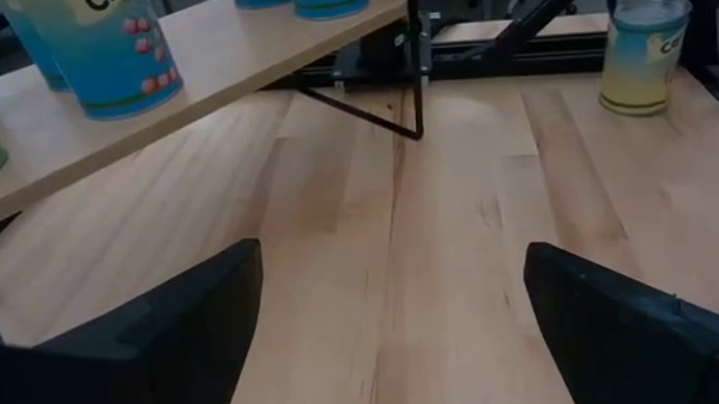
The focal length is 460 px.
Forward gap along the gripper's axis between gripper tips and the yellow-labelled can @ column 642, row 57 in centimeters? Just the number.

35.9

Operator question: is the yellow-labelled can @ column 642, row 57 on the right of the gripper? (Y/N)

Y.

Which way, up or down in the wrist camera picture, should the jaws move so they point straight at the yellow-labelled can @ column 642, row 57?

up

